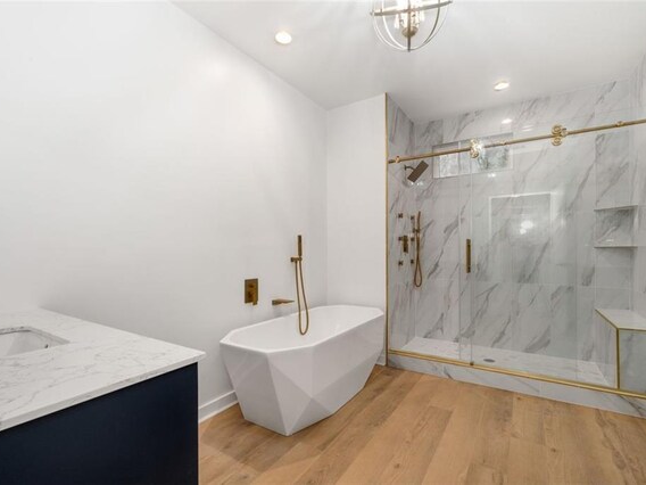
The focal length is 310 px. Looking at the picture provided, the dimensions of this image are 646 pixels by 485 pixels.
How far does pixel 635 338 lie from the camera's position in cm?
206

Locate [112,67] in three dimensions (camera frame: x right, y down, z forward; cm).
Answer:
(-109, -90, 163)

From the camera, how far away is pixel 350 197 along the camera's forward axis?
10.3 feet

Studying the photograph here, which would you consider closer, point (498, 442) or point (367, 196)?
point (498, 442)

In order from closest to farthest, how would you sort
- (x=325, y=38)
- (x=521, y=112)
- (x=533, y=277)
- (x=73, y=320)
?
(x=73, y=320), (x=325, y=38), (x=533, y=277), (x=521, y=112)

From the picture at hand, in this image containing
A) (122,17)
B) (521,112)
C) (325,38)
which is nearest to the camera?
(122,17)

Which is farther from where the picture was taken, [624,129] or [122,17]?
[624,129]

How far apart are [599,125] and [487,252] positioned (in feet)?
4.12

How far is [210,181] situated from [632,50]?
325cm

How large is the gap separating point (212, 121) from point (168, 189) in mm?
581

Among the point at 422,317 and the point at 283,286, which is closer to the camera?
the point at 283,286

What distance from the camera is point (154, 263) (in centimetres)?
180

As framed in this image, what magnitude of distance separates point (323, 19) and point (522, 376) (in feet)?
9.52

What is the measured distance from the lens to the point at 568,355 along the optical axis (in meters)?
2.44

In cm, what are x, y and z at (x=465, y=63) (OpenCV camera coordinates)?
(113, -142, 245)

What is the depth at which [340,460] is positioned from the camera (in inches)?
63.6

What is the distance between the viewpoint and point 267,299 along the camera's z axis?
253 centimetres

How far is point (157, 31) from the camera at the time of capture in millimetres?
1827

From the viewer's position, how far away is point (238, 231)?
2.29 metres

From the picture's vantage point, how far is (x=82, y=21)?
1.52 m

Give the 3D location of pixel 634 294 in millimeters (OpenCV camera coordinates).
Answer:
(2462, 408, 2419)

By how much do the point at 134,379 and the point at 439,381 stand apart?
2.47 metres

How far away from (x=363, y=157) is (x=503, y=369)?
2.21 m
